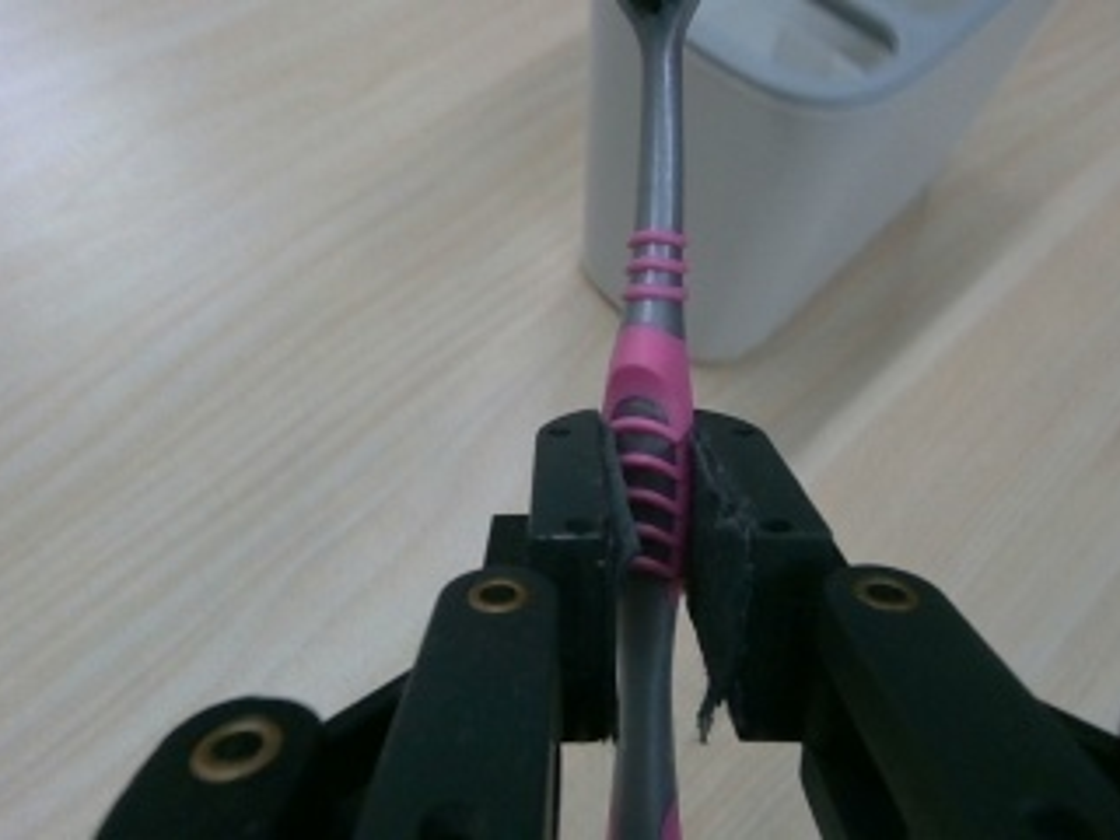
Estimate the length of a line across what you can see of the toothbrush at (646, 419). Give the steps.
Physical size: about 1.1 cm
Edges: (607, 419), (691, 420)
Apparent size = sqrt((691 - 607)^2 + (420 - 419)^2) = 84 px
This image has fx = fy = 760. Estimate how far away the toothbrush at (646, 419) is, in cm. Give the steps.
Depth = focal length * physical size / apparent size = 760 * 1.1 / 84 = 10.0 cm
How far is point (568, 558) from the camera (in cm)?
7.5
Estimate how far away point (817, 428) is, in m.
0.24
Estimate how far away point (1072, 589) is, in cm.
22.3
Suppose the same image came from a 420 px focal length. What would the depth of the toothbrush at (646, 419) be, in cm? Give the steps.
Depth = focal length * physical size / apparent size = 420 * 1.1 / 84 = 5.5 cm
